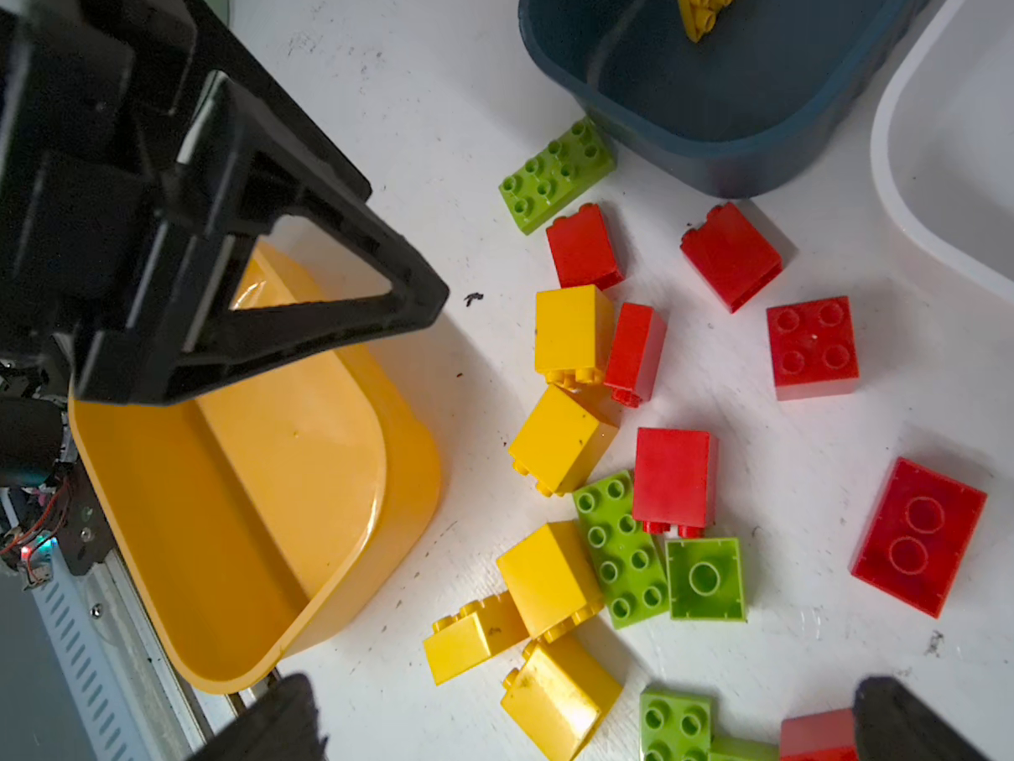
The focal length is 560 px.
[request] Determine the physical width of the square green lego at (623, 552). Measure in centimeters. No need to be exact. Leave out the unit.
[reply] 3
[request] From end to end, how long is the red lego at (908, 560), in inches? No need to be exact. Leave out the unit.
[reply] 2
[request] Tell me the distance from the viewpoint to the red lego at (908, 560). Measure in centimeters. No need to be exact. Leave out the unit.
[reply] 22
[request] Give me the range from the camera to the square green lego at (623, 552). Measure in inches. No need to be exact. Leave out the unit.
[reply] 11
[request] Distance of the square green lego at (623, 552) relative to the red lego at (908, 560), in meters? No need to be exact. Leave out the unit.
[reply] 0.12
